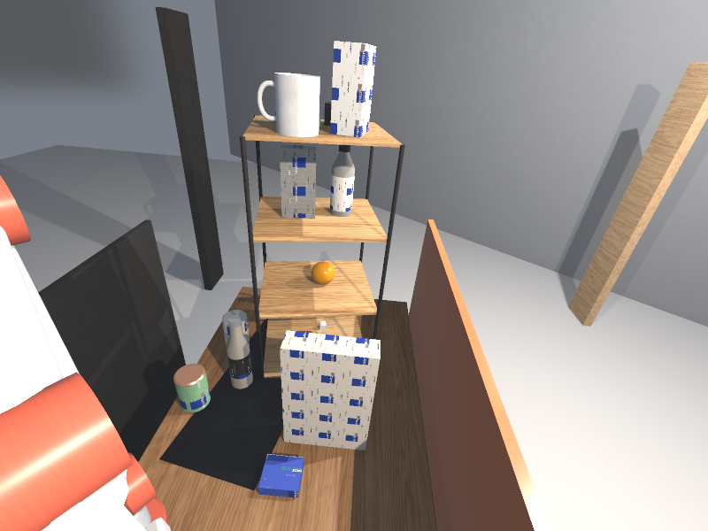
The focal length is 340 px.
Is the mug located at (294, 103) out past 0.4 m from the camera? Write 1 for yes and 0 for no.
1
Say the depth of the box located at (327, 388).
roughly 0.740 m
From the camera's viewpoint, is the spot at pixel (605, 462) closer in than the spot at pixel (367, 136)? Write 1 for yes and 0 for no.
0
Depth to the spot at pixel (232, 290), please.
roughly 2.417 m
